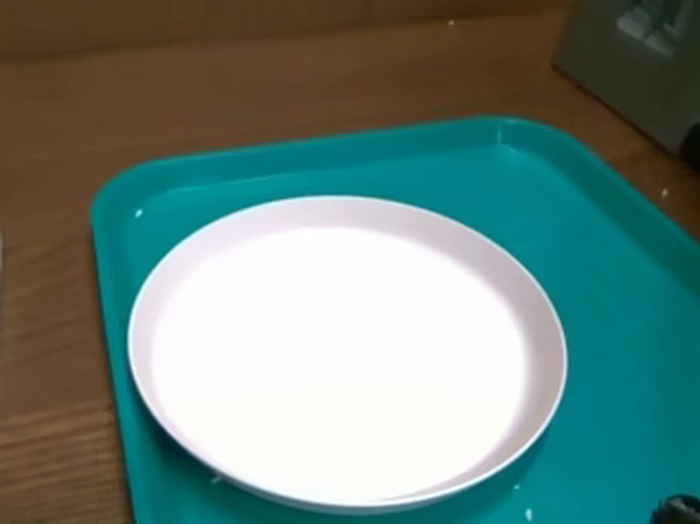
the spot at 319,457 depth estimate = 10.8 inches
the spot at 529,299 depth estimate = 13.0 inches
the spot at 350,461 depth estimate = 10.7 inches
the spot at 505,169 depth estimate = 18.0 inches
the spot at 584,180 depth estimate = 17.4 inches
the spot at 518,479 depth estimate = 10.9 inches
